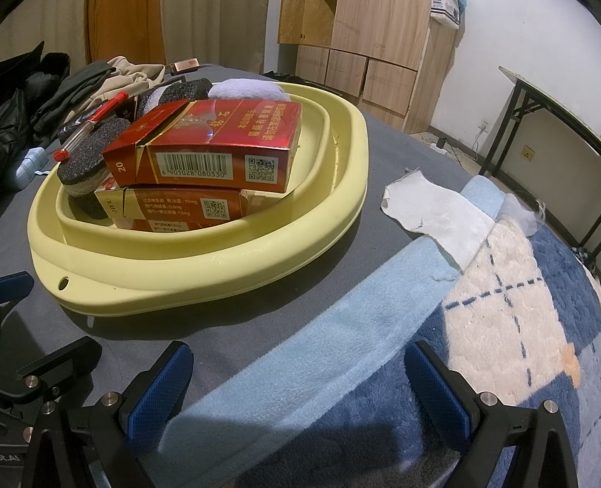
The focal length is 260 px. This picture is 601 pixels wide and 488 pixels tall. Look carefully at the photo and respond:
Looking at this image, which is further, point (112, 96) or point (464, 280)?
point (112, 96)

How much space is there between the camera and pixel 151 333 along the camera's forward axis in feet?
0.390

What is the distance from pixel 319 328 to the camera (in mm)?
138

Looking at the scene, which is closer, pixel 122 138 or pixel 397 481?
pixel 397 481

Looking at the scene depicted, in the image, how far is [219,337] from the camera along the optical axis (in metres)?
0.123

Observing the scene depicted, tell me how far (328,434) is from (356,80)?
1.857 metres

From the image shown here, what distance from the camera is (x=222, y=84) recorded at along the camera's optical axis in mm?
190

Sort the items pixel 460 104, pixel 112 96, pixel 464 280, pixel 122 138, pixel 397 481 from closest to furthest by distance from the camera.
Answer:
pixel 397 481 < pixel 122 138 < pixel 464 280 < pixel 112 96 < pixel 460 104

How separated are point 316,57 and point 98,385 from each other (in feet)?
6.828

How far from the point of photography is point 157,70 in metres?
0.383

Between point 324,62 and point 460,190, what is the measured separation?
1.838 metres

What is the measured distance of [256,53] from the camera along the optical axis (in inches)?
62.41

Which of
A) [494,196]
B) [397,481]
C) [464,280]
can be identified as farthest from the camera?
[494,196]

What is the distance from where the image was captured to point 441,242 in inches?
6.68

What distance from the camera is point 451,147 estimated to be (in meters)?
1.490

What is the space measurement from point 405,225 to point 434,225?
24mm

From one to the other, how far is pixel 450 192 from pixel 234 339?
0.689 feet

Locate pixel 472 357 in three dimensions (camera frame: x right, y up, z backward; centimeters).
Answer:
(9.8, -6.2, -11.6)

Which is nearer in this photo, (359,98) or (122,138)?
(122,138)

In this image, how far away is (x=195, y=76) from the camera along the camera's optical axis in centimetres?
42.2

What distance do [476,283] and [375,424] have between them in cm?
11.2

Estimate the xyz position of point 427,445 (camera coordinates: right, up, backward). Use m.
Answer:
(0.062, -0.094, -0.088)

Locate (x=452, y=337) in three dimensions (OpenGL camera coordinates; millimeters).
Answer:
(87, -51, -126)
